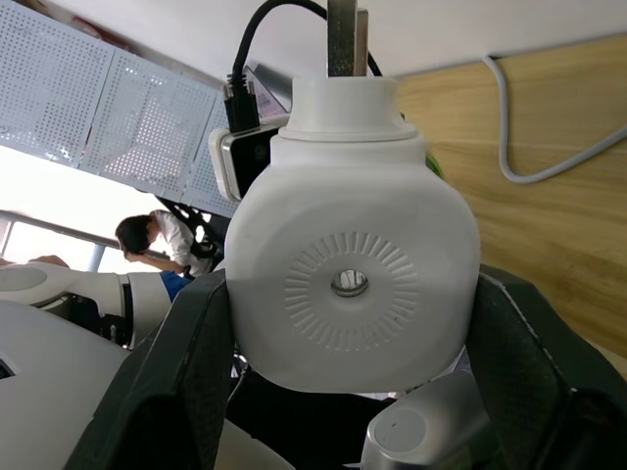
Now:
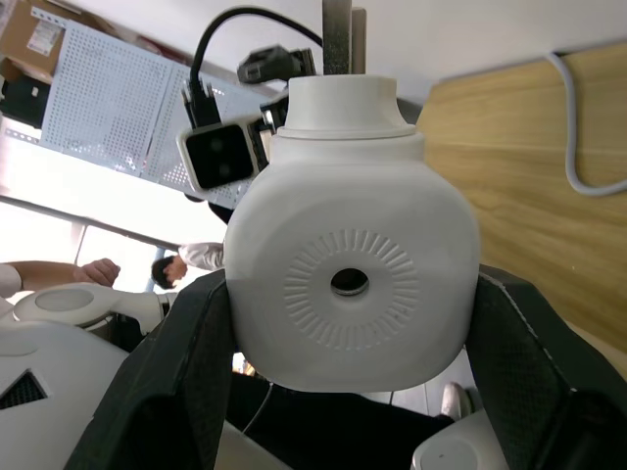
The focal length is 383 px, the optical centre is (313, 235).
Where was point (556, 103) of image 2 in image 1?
[491, 101]
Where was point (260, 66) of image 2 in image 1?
moved
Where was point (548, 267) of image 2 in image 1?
[484, 248]
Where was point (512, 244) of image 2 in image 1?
hidden
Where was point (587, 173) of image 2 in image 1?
[517, 164]
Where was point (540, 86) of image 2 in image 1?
[477, 85]
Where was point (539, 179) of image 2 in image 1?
[477, 170]
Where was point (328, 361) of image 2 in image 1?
moved
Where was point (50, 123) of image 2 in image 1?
out of view
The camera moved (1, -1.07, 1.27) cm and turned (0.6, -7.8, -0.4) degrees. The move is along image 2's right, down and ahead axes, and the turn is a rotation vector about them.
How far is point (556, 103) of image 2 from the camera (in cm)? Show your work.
Same point in image 1: (491, 101)
Lens distortion: small
With the camera's turn undone = (491, 101) rotated by (-0.6, 7.8, 0.4) degrees = (559, 97)
Shift in y = 97 − 103 = -6 px, too small to triangulate
Depth ≈ 38.1 cm
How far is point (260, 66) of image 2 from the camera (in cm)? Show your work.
Same point in image 1: it moved, so can't triangulate
Depth ≈ 22.7 cm
